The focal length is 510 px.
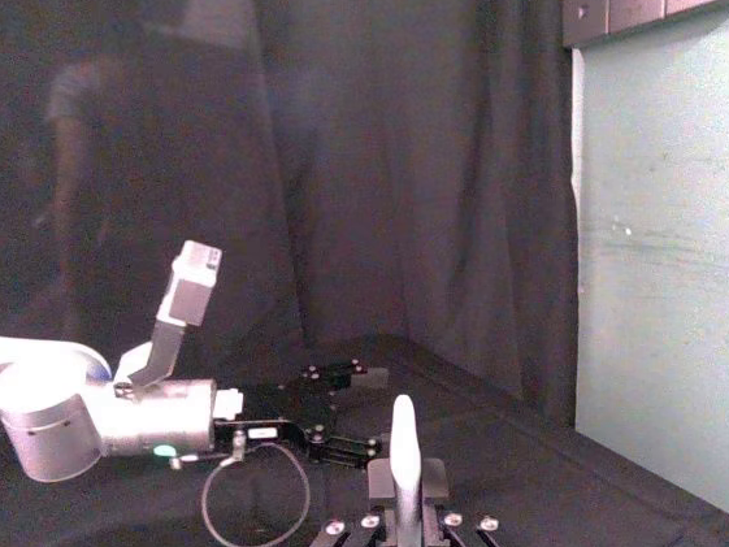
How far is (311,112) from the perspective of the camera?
2.659 feet

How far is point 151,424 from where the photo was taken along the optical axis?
0.39 meters

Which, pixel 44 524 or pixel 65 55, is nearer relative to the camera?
pixel 44 524

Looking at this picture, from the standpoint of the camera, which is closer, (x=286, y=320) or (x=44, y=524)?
(x=44, y=524)

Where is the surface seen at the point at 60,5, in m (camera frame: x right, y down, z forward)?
(-0.402, -0.354, 0.682)

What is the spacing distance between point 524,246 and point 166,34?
0.65m

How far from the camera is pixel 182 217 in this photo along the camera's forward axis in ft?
2.58

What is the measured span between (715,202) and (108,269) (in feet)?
2.86

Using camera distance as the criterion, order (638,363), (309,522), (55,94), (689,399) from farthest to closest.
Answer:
(638,363)
(689,399)
(55,94)
(309,522)

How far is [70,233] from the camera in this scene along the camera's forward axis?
74.9 centimetres

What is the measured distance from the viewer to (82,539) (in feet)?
1.49

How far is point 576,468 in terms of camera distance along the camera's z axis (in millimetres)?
501

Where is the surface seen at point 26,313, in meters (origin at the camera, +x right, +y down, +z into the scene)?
(-0.503, 0.060, 0.761)

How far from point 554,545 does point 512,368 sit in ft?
1.82

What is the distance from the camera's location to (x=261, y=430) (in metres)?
0.41

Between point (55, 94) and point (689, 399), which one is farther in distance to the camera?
point (689, 399)

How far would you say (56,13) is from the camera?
683 mm

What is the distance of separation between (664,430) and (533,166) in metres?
0.48

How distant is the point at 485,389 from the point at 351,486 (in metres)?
0.27

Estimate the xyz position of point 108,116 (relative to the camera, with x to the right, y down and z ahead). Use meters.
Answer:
(-0.361, -0.222, 0.726)

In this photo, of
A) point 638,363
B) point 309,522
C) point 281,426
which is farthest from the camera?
point 638,363

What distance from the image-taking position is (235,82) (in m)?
0.76

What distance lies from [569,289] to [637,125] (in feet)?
0.92
